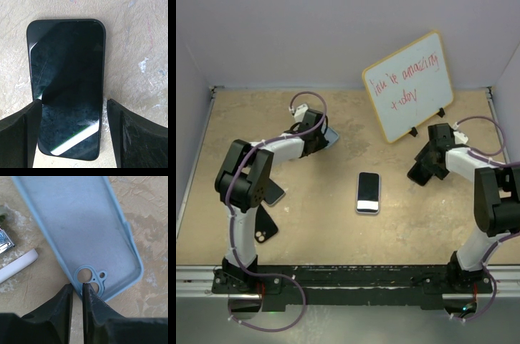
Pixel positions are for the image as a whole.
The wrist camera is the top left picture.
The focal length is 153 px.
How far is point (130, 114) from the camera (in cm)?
10.2
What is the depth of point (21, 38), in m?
0.147
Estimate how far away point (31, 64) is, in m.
0.146
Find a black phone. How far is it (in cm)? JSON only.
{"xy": [67, 77], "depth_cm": 14.4}
